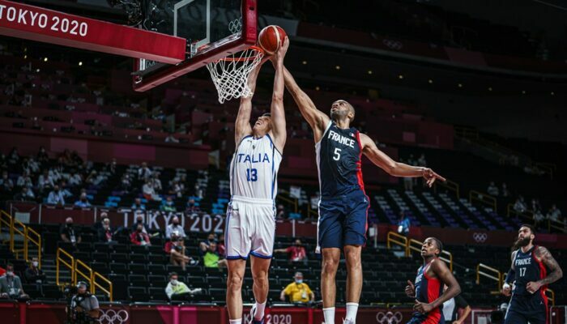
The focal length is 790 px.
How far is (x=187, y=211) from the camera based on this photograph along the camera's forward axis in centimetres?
2502

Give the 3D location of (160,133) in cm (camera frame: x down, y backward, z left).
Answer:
(-117, -3225, 501)

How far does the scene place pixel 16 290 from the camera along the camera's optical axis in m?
16.4

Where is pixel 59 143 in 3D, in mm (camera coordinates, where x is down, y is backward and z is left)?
(-673, -29156, 8268)

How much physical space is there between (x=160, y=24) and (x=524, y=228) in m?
5.88

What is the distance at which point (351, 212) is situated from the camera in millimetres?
8414

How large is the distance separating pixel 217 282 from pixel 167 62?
33.0 feet

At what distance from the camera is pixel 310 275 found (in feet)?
72.1

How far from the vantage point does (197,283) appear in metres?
19.3

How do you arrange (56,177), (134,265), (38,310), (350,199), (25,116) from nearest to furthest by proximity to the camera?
(350,199) → (38,310) → (134,265) → (56,177) → (25,116)

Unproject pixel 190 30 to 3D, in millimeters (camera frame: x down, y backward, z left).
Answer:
(-1803, -10820, 1271)

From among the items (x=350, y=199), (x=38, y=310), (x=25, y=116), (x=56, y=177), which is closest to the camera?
(x=350, y=199)

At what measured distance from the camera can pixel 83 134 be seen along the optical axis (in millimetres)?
29656

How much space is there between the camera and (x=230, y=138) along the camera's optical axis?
3259cm

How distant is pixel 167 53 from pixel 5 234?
1310 centimetres

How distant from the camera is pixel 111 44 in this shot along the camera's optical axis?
1020cm

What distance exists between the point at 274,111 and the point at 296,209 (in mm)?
21584

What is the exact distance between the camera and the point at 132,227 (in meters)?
22.5

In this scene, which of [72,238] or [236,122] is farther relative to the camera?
[72,238]

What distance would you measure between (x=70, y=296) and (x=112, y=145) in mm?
15723

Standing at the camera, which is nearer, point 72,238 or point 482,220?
point 72,238

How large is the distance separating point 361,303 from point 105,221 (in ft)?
23.3

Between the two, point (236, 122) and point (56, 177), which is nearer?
point (236, 122)
